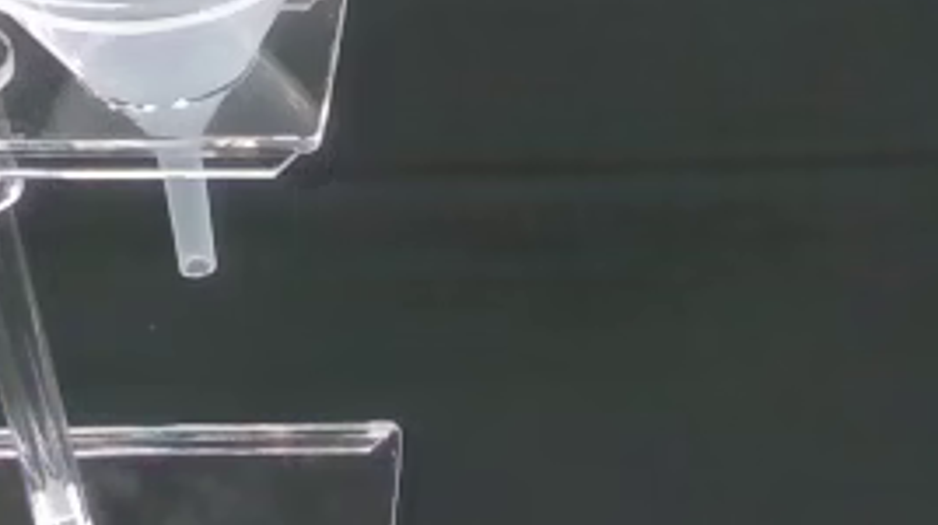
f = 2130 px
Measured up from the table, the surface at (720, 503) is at 0.0 cm.
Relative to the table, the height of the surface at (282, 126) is 18.5 cm.
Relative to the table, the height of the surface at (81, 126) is 18.1 cm.
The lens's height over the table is 49.3 cm.
